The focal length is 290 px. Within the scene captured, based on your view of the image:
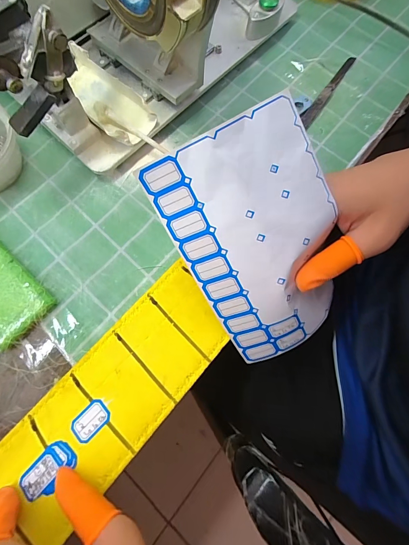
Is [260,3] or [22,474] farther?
[260,3]

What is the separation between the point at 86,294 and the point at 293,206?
0.646ft

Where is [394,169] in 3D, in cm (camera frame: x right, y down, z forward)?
(15.4, -8.6, 22.9)

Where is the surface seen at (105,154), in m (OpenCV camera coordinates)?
(-0.102, -0.124, 0.274)

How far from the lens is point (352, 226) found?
0.734 ft

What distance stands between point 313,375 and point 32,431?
0.909 ft

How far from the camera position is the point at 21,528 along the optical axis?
0.747 ft

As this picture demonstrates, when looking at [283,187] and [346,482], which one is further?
[346,482]

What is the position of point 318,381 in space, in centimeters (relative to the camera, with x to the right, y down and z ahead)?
(12.3, 11.2, 35.1)

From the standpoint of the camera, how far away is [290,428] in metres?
0.358

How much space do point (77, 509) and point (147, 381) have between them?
0.269 ft

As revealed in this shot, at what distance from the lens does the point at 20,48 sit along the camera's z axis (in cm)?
16.5

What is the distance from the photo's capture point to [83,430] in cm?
24.1

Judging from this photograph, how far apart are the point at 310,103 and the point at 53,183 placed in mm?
307

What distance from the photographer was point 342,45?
0.338m

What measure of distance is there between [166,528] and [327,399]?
29.00 inches

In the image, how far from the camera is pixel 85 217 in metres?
0.284

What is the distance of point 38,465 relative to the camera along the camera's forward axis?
0.235 meters

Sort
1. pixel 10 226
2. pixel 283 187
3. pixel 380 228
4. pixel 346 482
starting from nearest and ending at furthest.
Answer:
pixel 283 187, pixel 380 228, pixel 10 226, pixel 346 482

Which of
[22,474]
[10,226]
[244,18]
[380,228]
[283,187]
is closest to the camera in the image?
[283,187]

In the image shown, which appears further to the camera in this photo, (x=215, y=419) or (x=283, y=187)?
(x=215, y=419)

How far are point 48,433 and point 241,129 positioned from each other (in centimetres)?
26.5

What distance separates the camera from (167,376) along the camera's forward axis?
253mm
